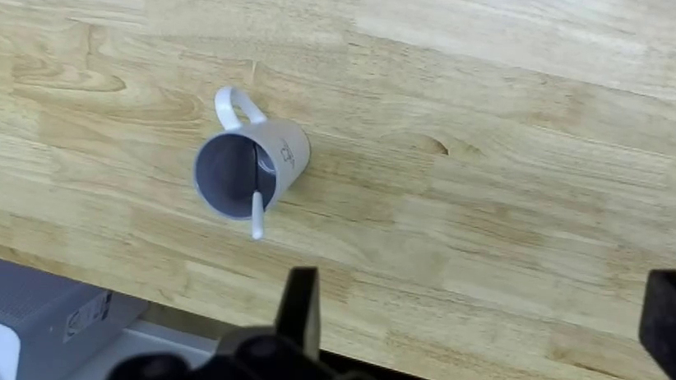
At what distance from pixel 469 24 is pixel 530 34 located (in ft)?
0.199

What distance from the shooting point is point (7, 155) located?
2.522 ft

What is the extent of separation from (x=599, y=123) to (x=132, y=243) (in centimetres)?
55.6

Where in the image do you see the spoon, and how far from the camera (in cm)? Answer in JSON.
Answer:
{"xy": [256, 213], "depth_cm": 54.7}

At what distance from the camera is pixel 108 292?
4.499 feet

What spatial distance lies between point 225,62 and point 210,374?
1.929 feet

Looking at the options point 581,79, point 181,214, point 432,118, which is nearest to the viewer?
point 581,79

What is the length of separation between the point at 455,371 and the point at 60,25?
60.0 cm

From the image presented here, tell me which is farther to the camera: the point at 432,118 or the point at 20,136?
the point at 20,136

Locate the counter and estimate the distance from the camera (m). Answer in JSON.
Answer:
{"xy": [499, 85], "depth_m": 0.605}

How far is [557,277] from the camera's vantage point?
2.103 ft

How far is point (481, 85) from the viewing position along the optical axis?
609mm

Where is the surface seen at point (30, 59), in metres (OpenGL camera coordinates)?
(-0.354, 0.149, -0.726)

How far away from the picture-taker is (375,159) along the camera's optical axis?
65.6 cm

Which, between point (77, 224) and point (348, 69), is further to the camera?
point (77, 224)

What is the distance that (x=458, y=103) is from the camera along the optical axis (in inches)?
24.37

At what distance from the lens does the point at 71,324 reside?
4.150 ft

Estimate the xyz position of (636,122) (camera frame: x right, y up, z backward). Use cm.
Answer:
(29.4, 6.6, -58.2)

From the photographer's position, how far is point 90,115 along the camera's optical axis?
726 mm

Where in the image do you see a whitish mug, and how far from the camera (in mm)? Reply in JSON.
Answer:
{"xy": [279, 152], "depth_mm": 567}
